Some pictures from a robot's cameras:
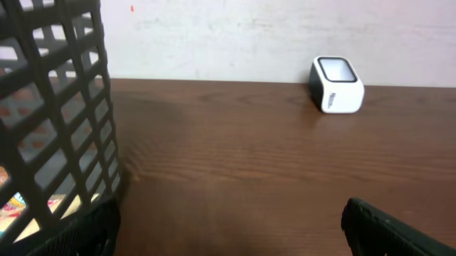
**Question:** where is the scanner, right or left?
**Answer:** Right

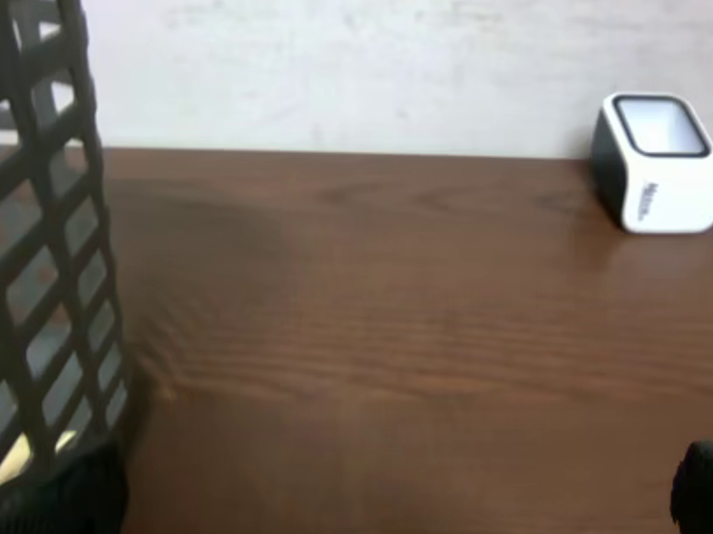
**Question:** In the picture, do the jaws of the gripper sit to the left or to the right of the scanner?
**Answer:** Left

